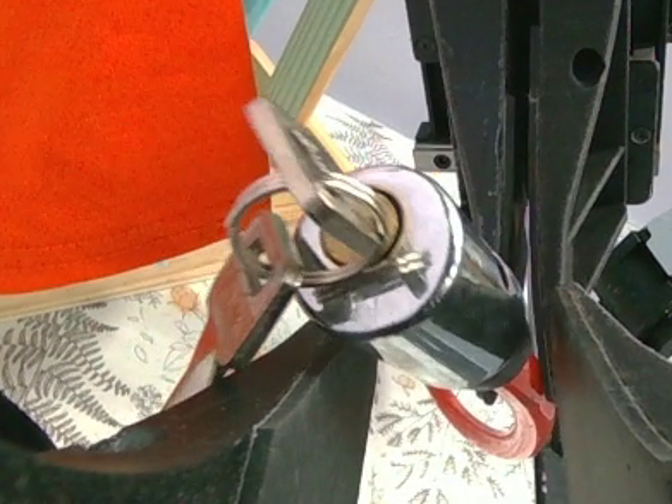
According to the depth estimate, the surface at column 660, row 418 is 7.6 cm from the camera.
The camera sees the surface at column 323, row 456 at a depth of 9.7 cm.
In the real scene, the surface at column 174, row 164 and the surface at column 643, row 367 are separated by 15.1 cm, point to point.
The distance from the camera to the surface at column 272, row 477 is 7.4 cm.
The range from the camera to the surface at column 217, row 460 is 6.7 cm.
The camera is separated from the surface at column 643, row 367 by 9.4 cm.
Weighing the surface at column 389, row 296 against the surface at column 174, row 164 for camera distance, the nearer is the surface at column 389, row 296.
